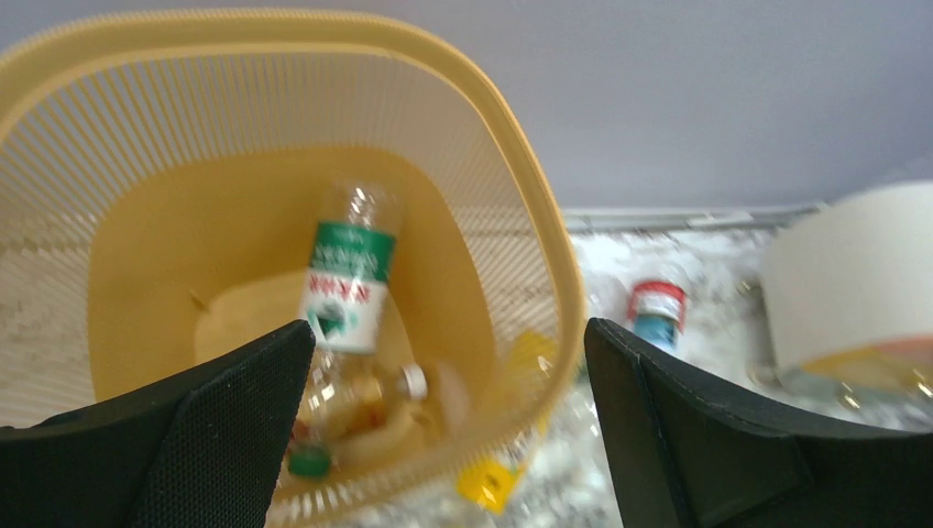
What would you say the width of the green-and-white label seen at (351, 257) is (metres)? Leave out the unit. 0.059
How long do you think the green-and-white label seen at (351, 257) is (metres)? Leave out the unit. 0.091
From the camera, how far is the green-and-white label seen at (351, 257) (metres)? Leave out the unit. 0.348
